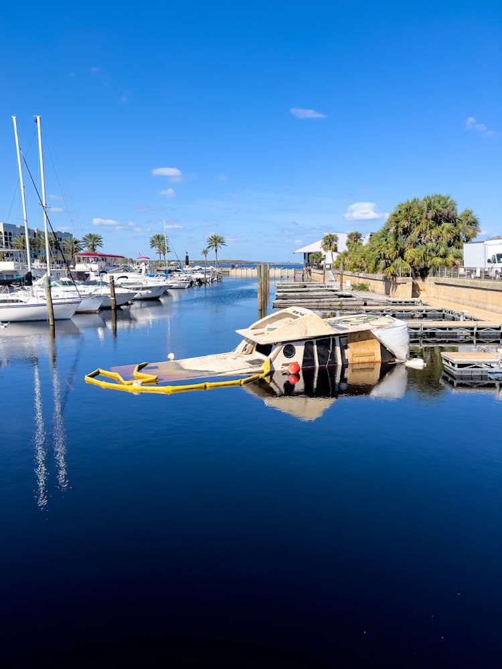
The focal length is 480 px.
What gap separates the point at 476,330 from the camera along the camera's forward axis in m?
36.0

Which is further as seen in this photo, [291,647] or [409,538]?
[409,538]

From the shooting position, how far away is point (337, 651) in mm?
8422

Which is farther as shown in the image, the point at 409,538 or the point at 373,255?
the point at 373,255

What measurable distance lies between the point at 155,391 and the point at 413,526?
602 inches

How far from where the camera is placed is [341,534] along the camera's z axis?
11.8 metres

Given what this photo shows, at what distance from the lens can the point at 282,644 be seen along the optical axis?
857cm

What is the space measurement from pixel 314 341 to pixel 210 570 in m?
19.0

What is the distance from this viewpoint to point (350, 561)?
10766mm

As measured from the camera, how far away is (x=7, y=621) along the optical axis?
9242mm

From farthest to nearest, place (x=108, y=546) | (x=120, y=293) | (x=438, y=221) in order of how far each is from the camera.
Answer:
(x=120, y=293) → (x=438, y=221) → (x=108, y=546)

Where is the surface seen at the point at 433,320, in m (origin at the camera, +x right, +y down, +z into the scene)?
(17.46, -1.38, 45.50)

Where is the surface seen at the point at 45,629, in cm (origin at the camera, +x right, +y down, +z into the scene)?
(-391, 562, 905)

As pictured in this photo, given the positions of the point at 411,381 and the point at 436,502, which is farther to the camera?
the point at 411,381

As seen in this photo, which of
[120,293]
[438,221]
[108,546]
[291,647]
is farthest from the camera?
[120,293]

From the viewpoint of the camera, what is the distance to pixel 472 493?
13.8 m

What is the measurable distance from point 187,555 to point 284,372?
56.6 ft

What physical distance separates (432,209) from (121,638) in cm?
5795

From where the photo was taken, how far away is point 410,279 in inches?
2345

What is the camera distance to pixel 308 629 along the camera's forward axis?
29.2 ft

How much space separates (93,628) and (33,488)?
22.3 ft

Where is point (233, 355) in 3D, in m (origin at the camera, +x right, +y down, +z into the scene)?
(-1.08, 1.33, 30.08)

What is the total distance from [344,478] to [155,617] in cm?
745
